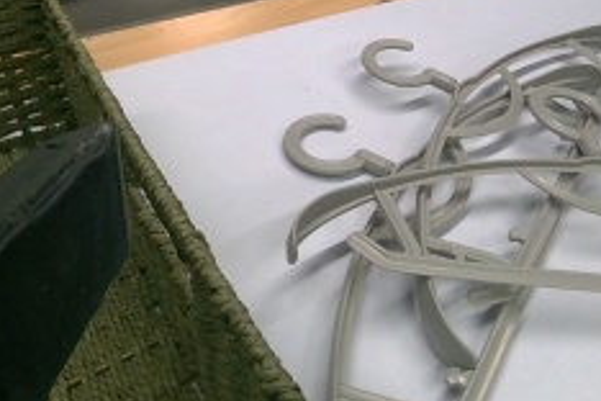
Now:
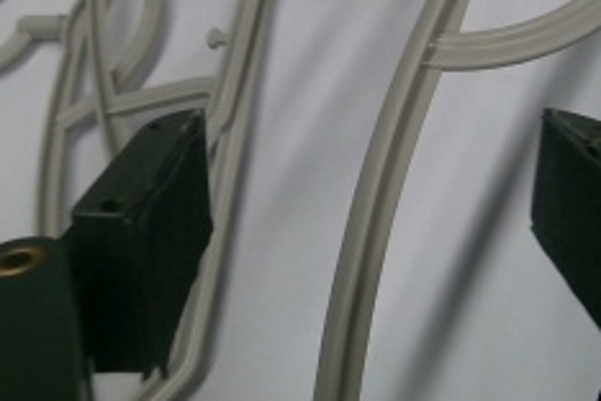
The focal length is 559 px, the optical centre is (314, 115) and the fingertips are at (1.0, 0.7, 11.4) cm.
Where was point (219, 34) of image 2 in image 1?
[520, 233]
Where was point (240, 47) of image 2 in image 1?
[536, 249]
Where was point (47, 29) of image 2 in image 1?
[376, 166]
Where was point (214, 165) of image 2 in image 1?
[491, 326]
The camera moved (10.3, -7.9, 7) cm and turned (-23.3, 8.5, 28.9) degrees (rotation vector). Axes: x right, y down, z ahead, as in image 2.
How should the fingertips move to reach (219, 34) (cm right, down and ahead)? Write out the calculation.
In image 1: (520, 233)
Lens distortion: small
With the camera's turn undone = (520, 233) rotated by (23.3, -8.5, -28.9) degrees = (411, -82)
Shift in x = 411 − 219 = 192 px
Pixels from centre = 411 − 314 = 97 px
Depth = (focal length × move right − pixels from centre × move ahead) ÷ shift = (559 × 10.3 − 97 × 7) ÷ 192 = (5757.7 − 679) ÷ 192 = 5078.7 ÷ 192 = 26.5 cm
Right of the camera = (x − centre x) × depth ÷ focal length = (219 − 314) × 26.5 ÷ 559 = -4.5 cm
Down from the camera = (y − centre y) × depth ÷ focal length = (34 − 115) × 26.5 ÷ 559 = -3.8 cm
From the fingertips = (right, down, depth) − fingertips = (-4.5, -3.8, 26.5) − (1.0, 0.7, 11.4) = (-5.5, -4.5, 15.1) cm
Would closing now pinch that exact spot? no
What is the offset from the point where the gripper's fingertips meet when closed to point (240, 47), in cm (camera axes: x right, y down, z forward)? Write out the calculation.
In image 1: (536, 249)
Lens distortion: small
With the camera's turn undone = (536, 249) rotated by (23.3, -8.5, -28.9) degrees = (430, -75)
Shift in x = 430 − 240 = 190 px
Pixels from centre = 430 − 314 = 116 px
Depth = (focal length × move right − pixels from centre × move ahead) ÷ shift = (559 × 10.3 − 116 × 7) ÷ 190 = (5757.7 − 812) ÷ 190 = 4945.7 ÷ 190 = 26.0 cm
Right of the camera = (x − centre x) × depth ÷ focal length = (240 − 314) × 26.0 ÷ 559 = -3.4 cm
Down from the camera = (y − centre y) × depth ÷ focal length = (47 − 115) × 26.0 ÷ 559 = -3.2 cm
From the fingertips = (right, down, depth) − fingertips = (-3.4, -3.2, 26.0) − (1.0, 0.7, 11.4) = (-4.4, -3.9, 14.6) cm
Would closing now pinch that exact spot? no
